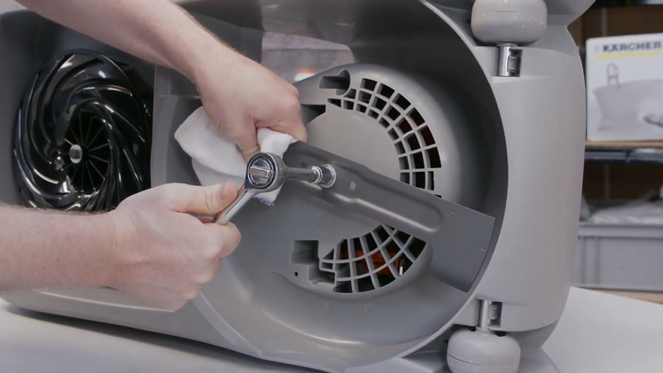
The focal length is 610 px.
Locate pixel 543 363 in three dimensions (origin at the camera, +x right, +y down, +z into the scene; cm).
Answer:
(20, 17, 57)

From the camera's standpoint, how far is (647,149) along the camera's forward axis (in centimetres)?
145

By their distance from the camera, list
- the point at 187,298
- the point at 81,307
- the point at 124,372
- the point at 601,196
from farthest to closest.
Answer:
the point at 601,196, the point at 81,307, the point at 124,372, the point at 187,298

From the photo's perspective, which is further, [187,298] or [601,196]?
[601,196]

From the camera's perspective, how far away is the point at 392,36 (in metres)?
0.66

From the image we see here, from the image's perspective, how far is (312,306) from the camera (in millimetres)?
640

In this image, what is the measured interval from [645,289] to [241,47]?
45.4 inches

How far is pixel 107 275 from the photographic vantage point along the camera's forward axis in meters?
0.46

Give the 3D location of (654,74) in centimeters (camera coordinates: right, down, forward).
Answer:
(76, -26, 144)

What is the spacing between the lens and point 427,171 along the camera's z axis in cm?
56

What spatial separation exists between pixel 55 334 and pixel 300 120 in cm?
39

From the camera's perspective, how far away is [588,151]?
4.96ft

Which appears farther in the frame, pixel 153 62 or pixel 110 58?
pixel 110 58

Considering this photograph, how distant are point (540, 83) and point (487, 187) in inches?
5.0

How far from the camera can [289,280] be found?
0.64 metres

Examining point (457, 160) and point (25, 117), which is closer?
point (457, 160)

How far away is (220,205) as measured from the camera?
1.64 feet

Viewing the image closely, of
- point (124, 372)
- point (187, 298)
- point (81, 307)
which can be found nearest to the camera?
point (187, 298)

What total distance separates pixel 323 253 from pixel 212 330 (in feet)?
0.45

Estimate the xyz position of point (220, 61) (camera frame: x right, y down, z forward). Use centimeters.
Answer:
(-10, -12, 57)

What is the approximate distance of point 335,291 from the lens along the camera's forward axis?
616 mm

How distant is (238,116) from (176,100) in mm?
114

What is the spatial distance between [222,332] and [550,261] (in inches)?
12.6
